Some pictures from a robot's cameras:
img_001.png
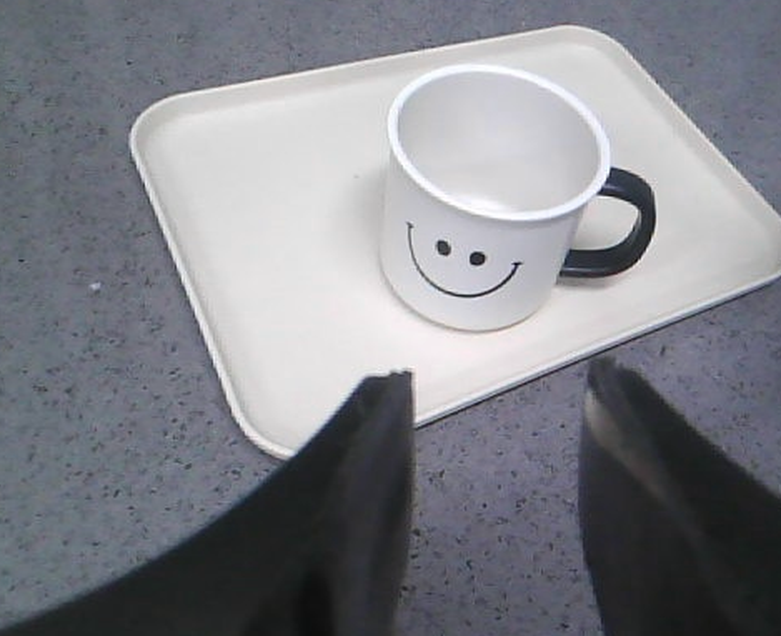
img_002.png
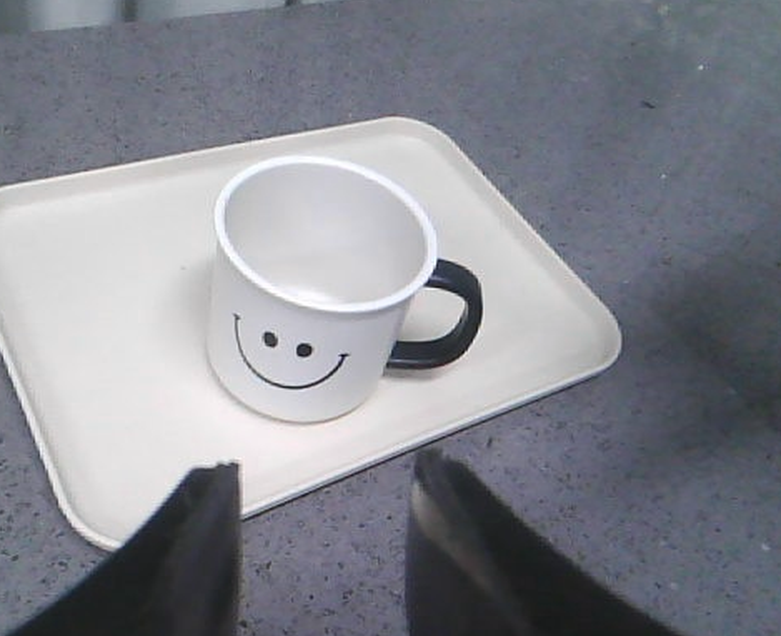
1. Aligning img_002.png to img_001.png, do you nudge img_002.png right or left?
Right.
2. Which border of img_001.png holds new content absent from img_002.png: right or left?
Left.
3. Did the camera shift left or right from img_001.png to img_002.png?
Right.
